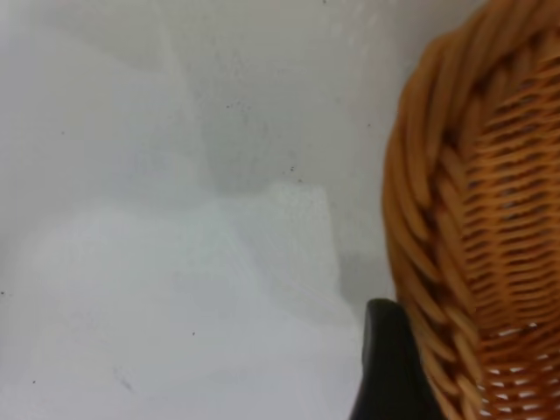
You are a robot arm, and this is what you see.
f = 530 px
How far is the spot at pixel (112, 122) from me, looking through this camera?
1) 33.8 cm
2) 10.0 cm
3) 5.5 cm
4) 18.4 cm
4)
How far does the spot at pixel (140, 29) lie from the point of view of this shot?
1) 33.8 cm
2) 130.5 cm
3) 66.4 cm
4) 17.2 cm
4)
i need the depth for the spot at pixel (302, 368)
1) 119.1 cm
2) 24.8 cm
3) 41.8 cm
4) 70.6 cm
2)
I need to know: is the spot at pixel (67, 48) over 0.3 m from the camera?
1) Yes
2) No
2)
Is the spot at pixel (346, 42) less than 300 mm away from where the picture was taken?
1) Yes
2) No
1)
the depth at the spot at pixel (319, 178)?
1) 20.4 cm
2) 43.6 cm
1)
